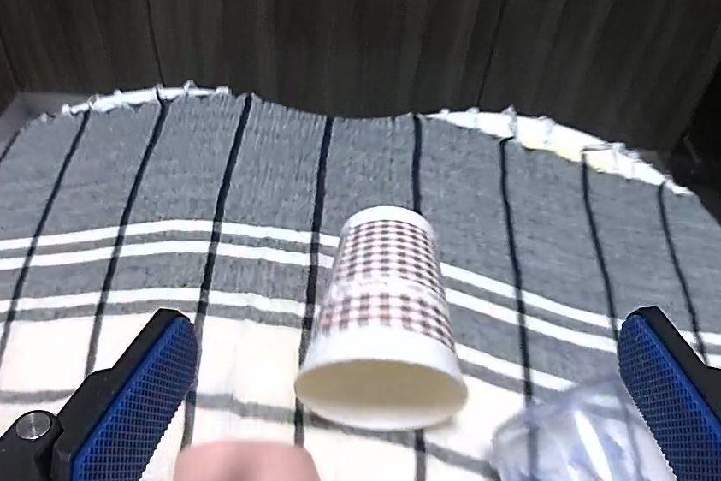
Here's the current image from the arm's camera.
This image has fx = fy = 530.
Q1. With the gripper opened to 120 millimeters, will the paper cup near (378, 366) fit between the fingers?
A1. Yes.

Q2. depth from camera for the paper cup near (378, 366)
A rough figure will do. Tell me briefly.
A2. Close to 189 millimeters.

